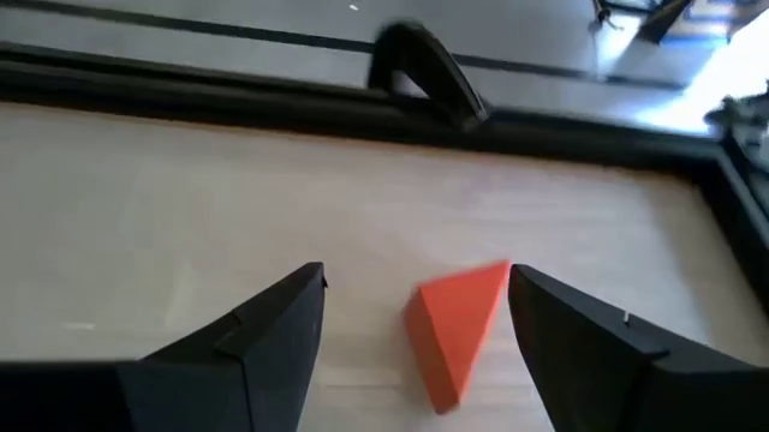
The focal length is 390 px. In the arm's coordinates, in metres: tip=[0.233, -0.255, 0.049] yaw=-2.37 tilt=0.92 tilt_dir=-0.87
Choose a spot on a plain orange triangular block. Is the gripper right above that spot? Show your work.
Plain orange triangular block: pixel (454, 300)
Going straight down, the gripper lands at: (395, 338)
Offset right in the image ≈ 0.016 m
Offset up in the image ≈ 0.005 m
Image right, in the arm's axes = (cos(yaw), sin(yaw)) = (cos(-2.37), sin(-2.37)) = (-0.717, -0.697)
Image up, in the arm's axes = (-sin(yaw), cos(yaw)) = (0.697, -0.717)
Move = offset right × image right + offset up × image up = 0.016 × (-0.717, -0.697) + 0.005 × (0.697, -0.717) = (-0.008, -0.015) m
New position = tip + move = (0.233, -0.255) + (-0.008, -0.015) = (0.225, -0.270) m
Distance to move = √((-0.008)² + (-0.015)²) = 0.017 m
Lined up (within 0.02 m)? 0.017 < 0.02, so yes
